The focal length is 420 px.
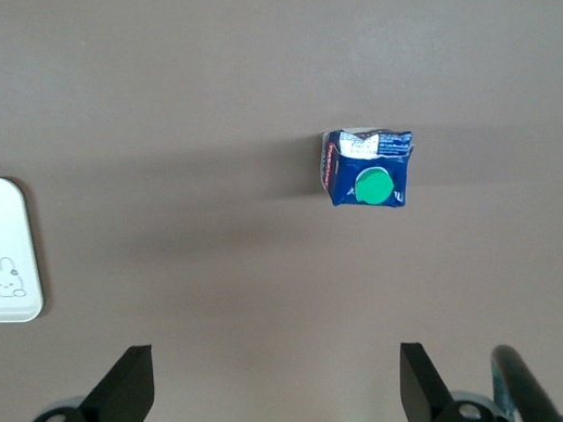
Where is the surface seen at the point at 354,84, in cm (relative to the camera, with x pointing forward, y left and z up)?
(53.6, -9.4, 16.5)

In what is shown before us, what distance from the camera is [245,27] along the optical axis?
52.8 cm

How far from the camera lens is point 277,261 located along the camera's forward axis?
0.61m

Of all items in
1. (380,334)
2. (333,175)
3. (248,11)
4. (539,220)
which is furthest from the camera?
(380,334)

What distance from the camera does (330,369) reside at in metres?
0.65

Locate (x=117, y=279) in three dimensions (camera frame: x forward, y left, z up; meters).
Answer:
(0.633, 0.241, -0.100)

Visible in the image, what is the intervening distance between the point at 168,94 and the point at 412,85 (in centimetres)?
32.0

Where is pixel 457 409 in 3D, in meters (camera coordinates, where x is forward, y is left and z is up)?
(0.104, -0.044, -0.050)

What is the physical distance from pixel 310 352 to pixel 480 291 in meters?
0.27

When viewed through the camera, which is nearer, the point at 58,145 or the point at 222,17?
the point at 222,17

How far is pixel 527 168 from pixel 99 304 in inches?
25.39

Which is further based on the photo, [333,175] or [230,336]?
[230,336]

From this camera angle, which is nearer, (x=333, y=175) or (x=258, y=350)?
(x=333, y=175)

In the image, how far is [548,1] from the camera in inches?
19.31

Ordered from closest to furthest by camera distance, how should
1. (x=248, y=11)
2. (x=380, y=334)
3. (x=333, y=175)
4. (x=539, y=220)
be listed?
1. (x=333, y=175)
2. (x=248, y=11)
3. (x=539, y=220)
4. (x=380, y=334)

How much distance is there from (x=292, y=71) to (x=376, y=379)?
18.69 inches

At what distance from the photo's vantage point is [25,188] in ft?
1.99

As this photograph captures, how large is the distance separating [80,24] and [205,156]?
0.23 meters

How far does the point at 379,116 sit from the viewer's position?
0.54 meters

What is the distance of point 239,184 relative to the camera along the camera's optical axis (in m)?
0.58

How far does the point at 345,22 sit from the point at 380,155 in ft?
0.81

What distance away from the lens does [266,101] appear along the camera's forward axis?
1.806 ft

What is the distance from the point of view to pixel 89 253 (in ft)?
2.05
